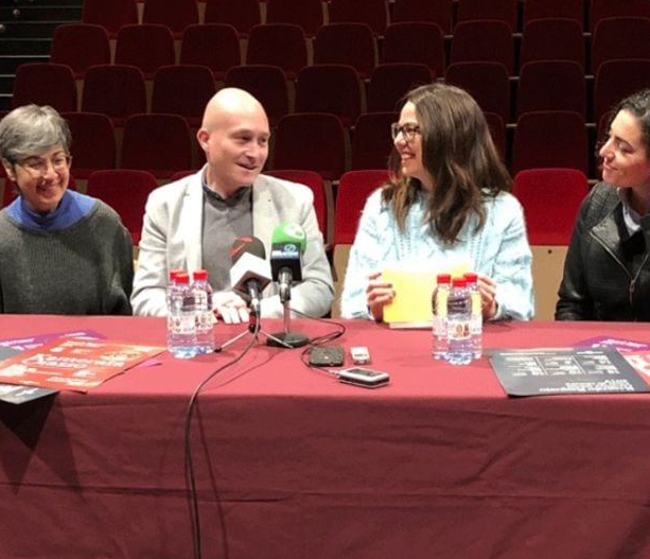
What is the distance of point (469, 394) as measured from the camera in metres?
2.07

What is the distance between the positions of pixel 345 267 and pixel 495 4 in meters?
2.34

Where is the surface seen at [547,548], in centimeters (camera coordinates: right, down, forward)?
(36, 44, 209)

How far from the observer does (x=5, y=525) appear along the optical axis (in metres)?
2.19

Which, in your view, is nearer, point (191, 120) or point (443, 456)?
point (443, 456)

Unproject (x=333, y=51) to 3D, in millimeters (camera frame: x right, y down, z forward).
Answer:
(41, -1125, 6361)

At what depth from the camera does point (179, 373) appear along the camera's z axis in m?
2.20

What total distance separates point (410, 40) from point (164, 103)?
124cm

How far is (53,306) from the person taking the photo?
9.35 ft

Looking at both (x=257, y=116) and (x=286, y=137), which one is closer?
(x=257, y=116)

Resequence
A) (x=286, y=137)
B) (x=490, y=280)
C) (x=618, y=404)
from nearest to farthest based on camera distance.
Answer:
(x=618, y=404), (x=490, y=280), (x=286, y=137)

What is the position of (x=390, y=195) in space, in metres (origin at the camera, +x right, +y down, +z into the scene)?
(0.14, -0.18, 2.71)

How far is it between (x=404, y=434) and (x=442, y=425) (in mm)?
63

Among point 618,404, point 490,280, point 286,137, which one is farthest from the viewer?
point 286,137

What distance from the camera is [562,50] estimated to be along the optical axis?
6.37 metres

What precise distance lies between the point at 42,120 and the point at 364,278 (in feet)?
2.52

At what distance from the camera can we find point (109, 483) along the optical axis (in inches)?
84.7

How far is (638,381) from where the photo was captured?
2.11m

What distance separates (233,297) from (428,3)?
14.8 ft

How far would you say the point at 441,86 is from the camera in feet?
8.69

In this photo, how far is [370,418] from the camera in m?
2.07

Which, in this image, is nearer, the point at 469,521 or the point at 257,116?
the point at 469,521

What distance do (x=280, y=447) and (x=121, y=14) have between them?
541 cm
